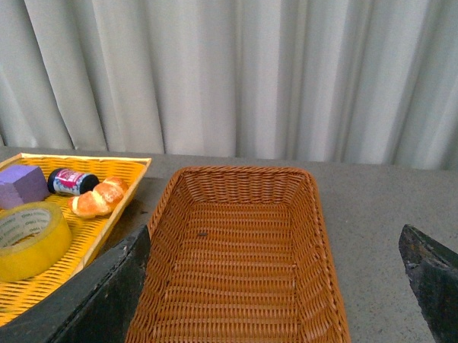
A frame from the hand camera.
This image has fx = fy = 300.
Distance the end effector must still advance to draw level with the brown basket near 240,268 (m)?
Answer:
0.214 m or so.
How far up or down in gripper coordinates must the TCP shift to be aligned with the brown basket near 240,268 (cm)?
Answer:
The TCP, moving up or down in the end effector's frame to center on the brown basket near 240,268, needs to go 26.6 cm down.
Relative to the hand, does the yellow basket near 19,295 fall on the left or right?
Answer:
That's left.
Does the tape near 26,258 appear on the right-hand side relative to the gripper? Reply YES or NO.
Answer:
NO
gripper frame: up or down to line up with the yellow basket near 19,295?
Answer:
For pointing at the yellow basket near 19,295, the required vertical shift in the gripper's own frame is down.
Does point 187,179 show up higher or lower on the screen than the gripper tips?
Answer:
Point 187,179 is higher in the picture.
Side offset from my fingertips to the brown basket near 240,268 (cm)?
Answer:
1.3 cm left to line up with the brown basket near 240,268.
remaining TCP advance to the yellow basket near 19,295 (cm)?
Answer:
That'd be 17.4 cm.
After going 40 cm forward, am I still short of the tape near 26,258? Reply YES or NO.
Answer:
NO
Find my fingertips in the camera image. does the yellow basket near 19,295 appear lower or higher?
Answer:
In the camera image, the yellow basket near 19,295 appears lower than the fingertips.
